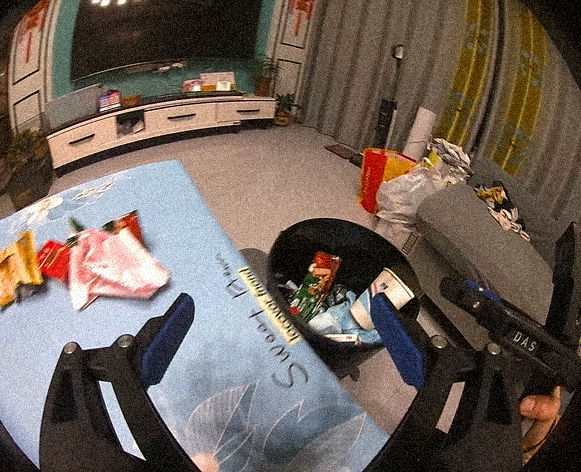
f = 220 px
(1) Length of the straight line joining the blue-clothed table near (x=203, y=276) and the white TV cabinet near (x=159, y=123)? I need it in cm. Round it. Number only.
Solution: 169
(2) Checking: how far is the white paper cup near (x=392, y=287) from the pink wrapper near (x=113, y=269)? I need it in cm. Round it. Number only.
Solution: 35
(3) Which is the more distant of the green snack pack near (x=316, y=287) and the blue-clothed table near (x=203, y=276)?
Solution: green snack pack
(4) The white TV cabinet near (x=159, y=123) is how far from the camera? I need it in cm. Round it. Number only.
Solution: 140
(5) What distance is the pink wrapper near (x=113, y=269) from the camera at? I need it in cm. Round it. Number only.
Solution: 18
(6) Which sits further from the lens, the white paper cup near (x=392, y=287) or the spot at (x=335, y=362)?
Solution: white paper cup near (x=392, y=287)
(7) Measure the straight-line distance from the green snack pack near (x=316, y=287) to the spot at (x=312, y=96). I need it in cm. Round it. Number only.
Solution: 250
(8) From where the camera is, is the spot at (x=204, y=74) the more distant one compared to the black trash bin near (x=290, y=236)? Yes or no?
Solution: Yes.
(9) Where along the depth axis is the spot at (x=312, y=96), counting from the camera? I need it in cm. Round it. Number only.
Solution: 220
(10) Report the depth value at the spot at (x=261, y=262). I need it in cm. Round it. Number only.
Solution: 49
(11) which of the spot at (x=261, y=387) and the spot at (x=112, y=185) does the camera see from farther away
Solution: spot at (x=112, y=185)
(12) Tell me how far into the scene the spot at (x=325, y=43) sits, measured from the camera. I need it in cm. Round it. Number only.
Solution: 174
